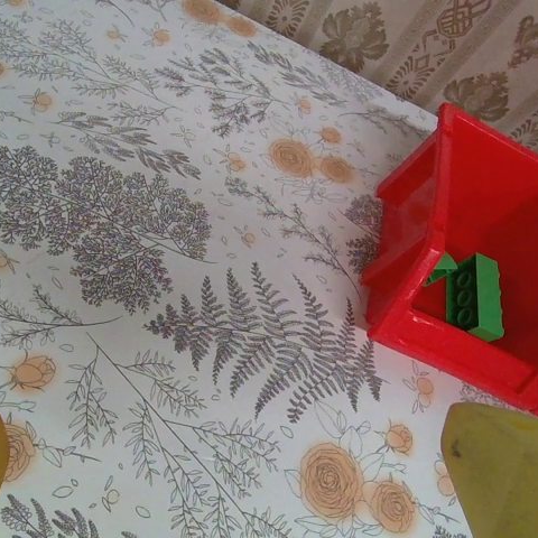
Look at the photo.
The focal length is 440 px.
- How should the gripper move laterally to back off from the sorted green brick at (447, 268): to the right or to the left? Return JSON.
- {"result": "left"}
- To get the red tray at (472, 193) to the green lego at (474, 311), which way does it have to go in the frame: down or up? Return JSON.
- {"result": "down"}
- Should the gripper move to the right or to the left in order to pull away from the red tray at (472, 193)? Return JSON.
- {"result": "left"}
